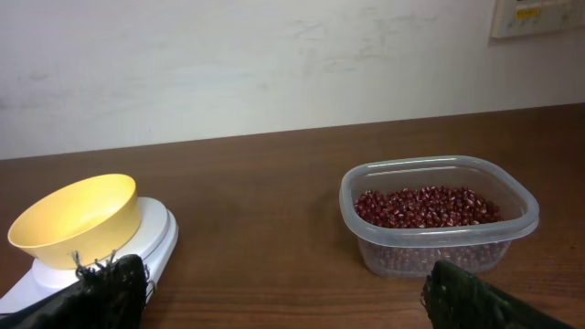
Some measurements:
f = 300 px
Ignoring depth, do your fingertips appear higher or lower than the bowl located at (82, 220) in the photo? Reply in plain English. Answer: The fingertips are lower in the photo.
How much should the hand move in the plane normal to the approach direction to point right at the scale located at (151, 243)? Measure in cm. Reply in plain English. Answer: Go 15.1 centimetres left and 13.9 centimetres down.
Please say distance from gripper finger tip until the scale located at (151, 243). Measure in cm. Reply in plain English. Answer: Close to 27.4 centimetres.
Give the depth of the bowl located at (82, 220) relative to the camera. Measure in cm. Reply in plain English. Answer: It's roughly 35.2 centimetres from the lens.
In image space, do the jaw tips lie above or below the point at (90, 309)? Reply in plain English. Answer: The jaw tips appear above the point at (90, 309) in the photo.
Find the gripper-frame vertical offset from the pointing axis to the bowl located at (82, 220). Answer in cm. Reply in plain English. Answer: It's 13.7 centimetres down.
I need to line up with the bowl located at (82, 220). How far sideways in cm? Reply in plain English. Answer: About 25.0 centimetres left, I think.
